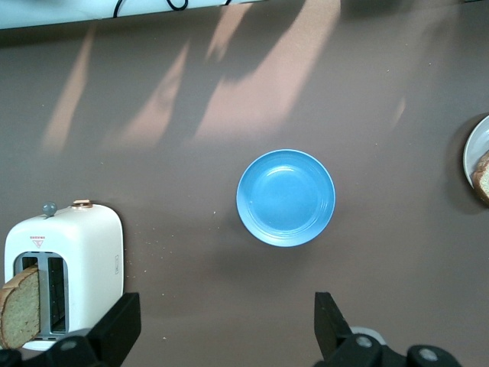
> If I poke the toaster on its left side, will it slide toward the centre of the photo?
Yes
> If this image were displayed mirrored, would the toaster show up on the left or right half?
Right
